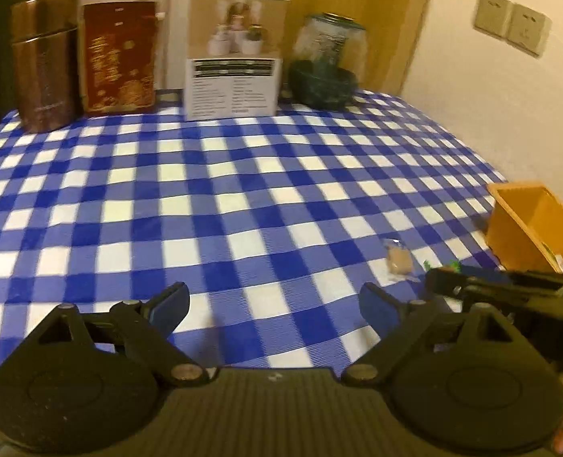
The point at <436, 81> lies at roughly 560 millimeters from the camera.
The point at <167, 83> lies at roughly 451 millimeters from the camera.
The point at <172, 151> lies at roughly 328 millimeters from the camera.
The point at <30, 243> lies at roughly 192 millimeters from the camera.
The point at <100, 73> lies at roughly 317 millimeters from the camera.
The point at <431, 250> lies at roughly 282 millimeters from the camera.
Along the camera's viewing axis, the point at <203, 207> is 272 millimeters out.
